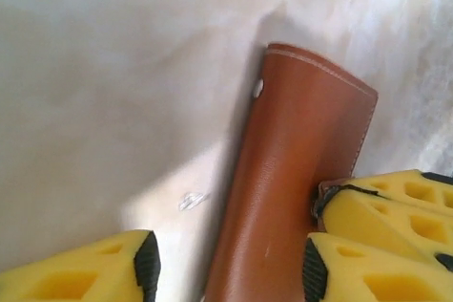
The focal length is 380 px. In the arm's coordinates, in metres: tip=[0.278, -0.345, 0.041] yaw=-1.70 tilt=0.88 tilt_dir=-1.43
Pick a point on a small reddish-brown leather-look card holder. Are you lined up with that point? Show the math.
Small reddish-brown leather-look card holder: pixel (313, 109)
Going straight down, the gripper lands at: (165, 215)
Gap right in the picture ≈ 0.053 m
Gap up in the picture ≈ 0.025 m
Picture right, in the arm's axes = (cos(yaw), sin(yaw)) = (cos(-1.70), sin(-1.70)) = (-0.129, -0.992)
Picture up, in the arm's axes = (-sin(yaw), cos(yaw)) = (0.992, -0.129)
Move = gap right × picture right + gap up × picture up = 0.053 × (-0.129, -0.992) + 0.025 × (0.992, -0.129) = (0.018, -0.056) m
Target = tip + move = (0.278, -0.345) + (0.018, -0.056) = (0.296, -0.401) m
Distance to move = √(0.018² + (-0.056)²) = 0.059 m
Lined up (within 0.02 m)? 0.059 ≥ 0.02, so no
